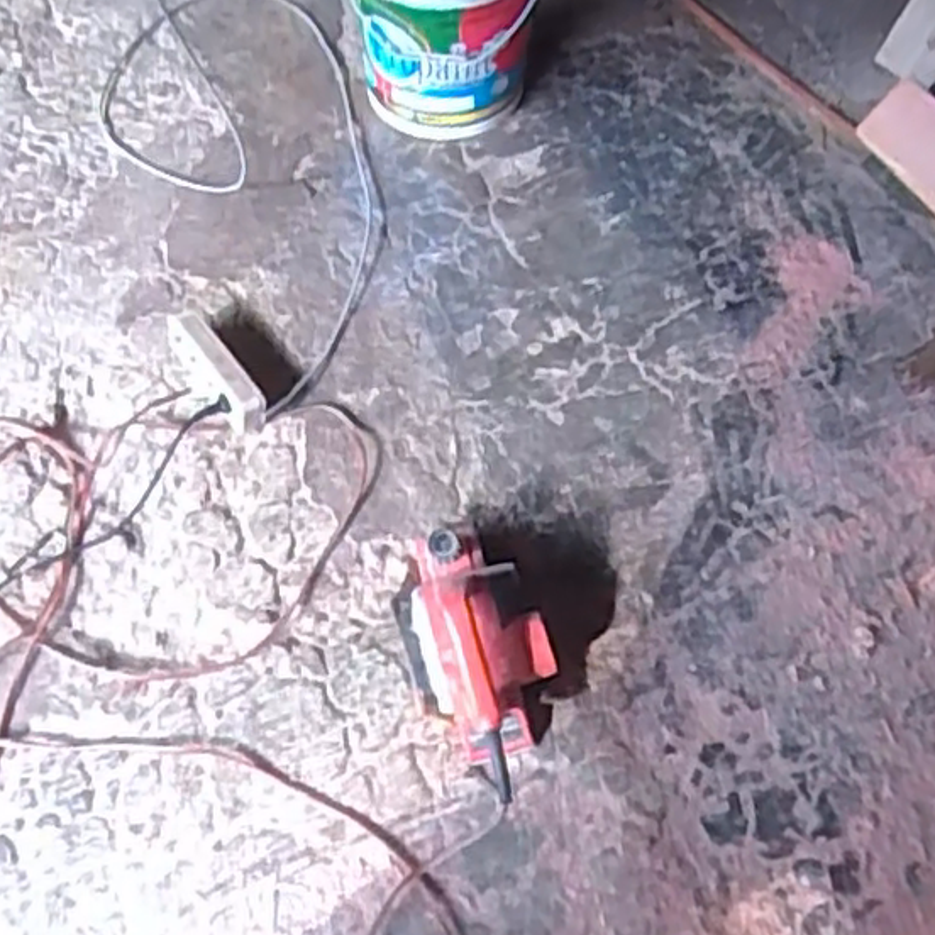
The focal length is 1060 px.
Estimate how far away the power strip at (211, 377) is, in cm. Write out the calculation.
Edge pixels: (172, 315), (260, 426)
Real size ≈ 19.7 cm
Size in pixels = √((260 - 172)² + (426 - 315)²) = 142 px
Depth = focal length · real size / size in pixels = 1060 · 19.7 / 142 = 147.1 cm
